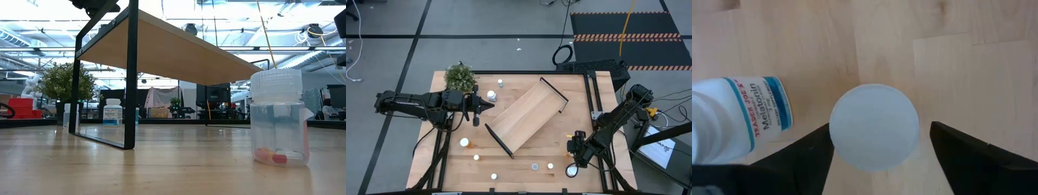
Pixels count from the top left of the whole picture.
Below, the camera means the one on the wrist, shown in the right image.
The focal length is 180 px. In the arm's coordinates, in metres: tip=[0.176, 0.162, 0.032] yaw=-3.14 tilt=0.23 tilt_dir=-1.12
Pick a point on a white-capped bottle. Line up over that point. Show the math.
White-capped bottle: pixel (874, 127)
Going straight down, the gripper lands at: (882, 128)
Offset right in the picture ≈ -0.004 m
Offset up in the picture ≈ 0.007 m
Picture right, in the arm's axes = (cos(yaw), sin(yaw)) = (cos(-3.14), sin(-3.14)) = (-1.000, -0.002)
Picture up, in the arm's axes = (-sin(yaw), cos(yaw)) = (0.002, -1.000)
Move = offset right × picture right + offset up × picture up = -0.004 × (-1.000, -0.002) + 0.007 × (0.002, -1.000) = (0.004, -0.007) m
Target = tip + move = (0.176, 0.162) + (0.004, -0.007) = (0.180, 0.155) m
Length of the move = √(0.004² + (-0.007)²) = 0.008 m
Lined up already (within 0.02 m)? 0.008 < 0.02, so yes
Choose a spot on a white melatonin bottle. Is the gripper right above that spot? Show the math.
White melatonin bottle: pixel (738, 116)
Going straight down, the gripper lands at: (882, 128)
Offset right in the picture ≈ -0.081 m
Offset up in the picture ≈ 0.009 m
Picture right, in the arm's axes = (cos(yaw), sin(yaw)) = (cos(-3.14), sin(-3.14)) = (-1.000, -0.002)
Picture up, in the arm's axes = (-sin(yaw), cos(yaw)) = (0.002, -1.000)
Move = offset right × picture right + offset up × picture up = -0.081 × (-1.000, -0.002) + 0.009 × (0.002, -1.000) = (0.081, -0.009) m
Target = tip + move = (0.176, 0.162) + (0.081, -0.009) = (0.257, 0.153) m
Length of the move = √(0.081² + (-0.009)²) = 0.081 m
Lined up (within 0.02 m)? 0.081 ≥ 0.02, so no
